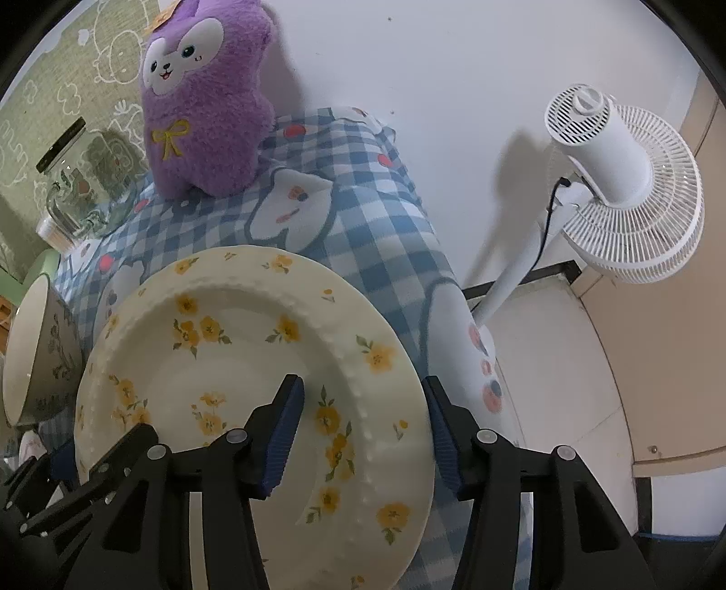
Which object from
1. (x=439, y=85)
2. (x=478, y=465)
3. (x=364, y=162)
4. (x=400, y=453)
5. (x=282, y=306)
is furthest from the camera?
(x=439, y=85)

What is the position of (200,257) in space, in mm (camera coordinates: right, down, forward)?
(-89, -31, 135)

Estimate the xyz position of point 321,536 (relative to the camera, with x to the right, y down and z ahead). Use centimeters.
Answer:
(-1.6, 9.0, 8.4)

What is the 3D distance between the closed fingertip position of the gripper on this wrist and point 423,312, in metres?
0.049

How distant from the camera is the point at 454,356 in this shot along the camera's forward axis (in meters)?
0.132

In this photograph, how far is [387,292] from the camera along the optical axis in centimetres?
14.8

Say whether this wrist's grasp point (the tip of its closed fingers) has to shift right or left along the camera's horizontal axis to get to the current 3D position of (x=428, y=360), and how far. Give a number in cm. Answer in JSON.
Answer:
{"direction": "right", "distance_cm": 3.2}

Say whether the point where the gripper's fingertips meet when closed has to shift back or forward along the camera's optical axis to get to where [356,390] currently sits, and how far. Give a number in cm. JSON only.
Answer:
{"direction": "back", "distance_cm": 2.7}

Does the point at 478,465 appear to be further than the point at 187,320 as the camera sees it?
No

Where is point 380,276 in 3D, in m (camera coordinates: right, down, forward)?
(0.011, -0.019, 0.152)

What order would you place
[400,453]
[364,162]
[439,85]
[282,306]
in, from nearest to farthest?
1. [400,453]
2. [282,306]
3. [364,162]
4. [439,85]

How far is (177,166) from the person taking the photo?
0.169m

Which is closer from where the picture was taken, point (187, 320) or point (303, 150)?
point (187, 320)

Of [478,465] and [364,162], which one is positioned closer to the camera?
[478,465]

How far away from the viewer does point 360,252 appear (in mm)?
160

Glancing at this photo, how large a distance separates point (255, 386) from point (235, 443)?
58mm

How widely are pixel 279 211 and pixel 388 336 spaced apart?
0.129 meters

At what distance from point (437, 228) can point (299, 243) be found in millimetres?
441

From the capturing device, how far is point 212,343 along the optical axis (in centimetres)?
13.5

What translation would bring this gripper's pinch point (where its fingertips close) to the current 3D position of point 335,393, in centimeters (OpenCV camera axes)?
(-1.1, -0.4, -2.1)

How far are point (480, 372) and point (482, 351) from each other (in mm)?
13

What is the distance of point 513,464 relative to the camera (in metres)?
0.062

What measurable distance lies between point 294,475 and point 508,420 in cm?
11.0

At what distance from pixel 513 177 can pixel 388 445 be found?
544mm

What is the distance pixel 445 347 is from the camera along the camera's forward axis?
13.4 centimetres

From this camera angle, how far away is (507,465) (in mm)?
61

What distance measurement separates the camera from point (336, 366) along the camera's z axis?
0.108 metres
